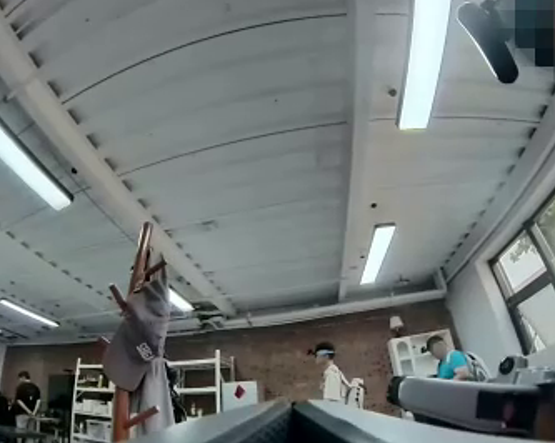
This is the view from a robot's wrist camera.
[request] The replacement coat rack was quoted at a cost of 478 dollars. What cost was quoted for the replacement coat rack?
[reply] 478 dollars
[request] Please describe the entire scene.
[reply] The view looks up across a spacious room with a whitish ceiling, long bright lights and a brick wall at the back. A wooden coat stand holding dark and grey items is at the left, with white shelving behind it. People are visible in the background, and there are windows on the right.
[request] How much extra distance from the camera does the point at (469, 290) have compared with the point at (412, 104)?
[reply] 5.9 feet
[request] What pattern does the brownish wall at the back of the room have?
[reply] A brick pattern
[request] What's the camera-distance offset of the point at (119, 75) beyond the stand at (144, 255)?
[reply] 2.3 feet
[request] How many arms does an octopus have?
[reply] Eight
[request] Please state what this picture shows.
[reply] The picture shows an upward-tilted view of a large indoor workspace with a pale ceiling, bright strip lights, a wooden coat stand and a few people in the background.
